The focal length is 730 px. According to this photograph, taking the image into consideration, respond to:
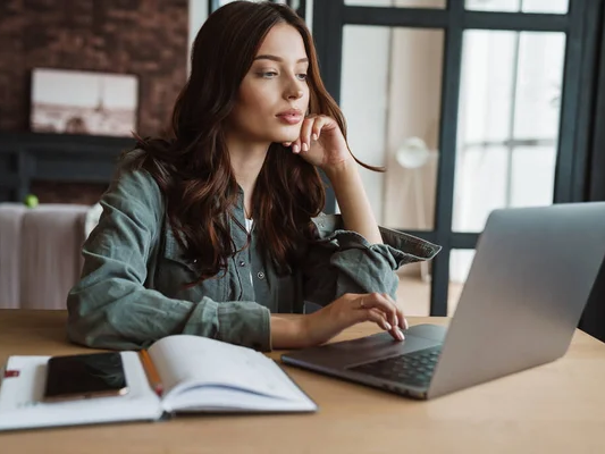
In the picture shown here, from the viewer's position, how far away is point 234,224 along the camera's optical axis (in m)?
1.38

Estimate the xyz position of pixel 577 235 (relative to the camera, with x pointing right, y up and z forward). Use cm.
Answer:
(32, -1, 85)

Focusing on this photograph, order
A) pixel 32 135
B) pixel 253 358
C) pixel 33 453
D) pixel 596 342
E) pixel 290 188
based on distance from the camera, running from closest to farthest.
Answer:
1. pixel 33 453
2. pixel 253 358
3. pixel 596 342
4. pixel 290 188
5. pixel 32 135

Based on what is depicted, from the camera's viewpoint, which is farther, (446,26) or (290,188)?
(446,26)

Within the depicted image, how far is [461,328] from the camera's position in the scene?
2.46 feet

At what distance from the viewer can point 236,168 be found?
1425mm

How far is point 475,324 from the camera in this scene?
77 centimetres

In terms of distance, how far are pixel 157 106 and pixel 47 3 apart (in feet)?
4.01

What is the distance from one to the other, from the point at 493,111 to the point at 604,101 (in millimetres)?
471

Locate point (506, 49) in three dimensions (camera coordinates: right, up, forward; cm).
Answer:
(66, 58, 236)

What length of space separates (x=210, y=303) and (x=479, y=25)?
1.49 meters

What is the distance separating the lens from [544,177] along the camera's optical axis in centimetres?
235

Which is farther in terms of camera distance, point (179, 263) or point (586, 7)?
point (586, 7)

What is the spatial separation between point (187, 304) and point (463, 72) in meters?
1.46

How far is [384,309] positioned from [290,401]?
30cm

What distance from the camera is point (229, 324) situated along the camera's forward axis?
1003 millimetres

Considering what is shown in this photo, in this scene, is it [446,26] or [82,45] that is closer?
[446,26]

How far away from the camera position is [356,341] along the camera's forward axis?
1043 millimetres

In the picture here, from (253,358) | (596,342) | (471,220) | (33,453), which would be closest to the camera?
(33,453)

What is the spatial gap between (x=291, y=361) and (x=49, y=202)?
5.72 meters

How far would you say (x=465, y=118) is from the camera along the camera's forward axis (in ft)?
7.71

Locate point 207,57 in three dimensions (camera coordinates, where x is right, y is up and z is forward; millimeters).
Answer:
(-175, 312, 1340)

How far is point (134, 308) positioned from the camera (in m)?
1.00
